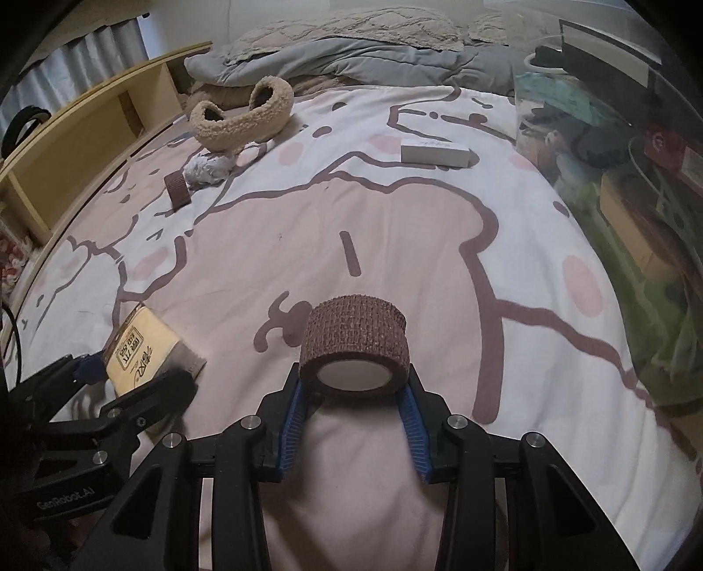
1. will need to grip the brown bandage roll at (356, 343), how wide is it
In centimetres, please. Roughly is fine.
Around 4 centimetres
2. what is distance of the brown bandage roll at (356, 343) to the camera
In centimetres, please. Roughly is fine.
Around 9 centimetres
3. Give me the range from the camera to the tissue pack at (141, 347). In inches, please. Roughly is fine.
Around 4 inches
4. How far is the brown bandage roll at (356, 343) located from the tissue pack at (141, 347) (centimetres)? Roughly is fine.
Around 12 centimetres
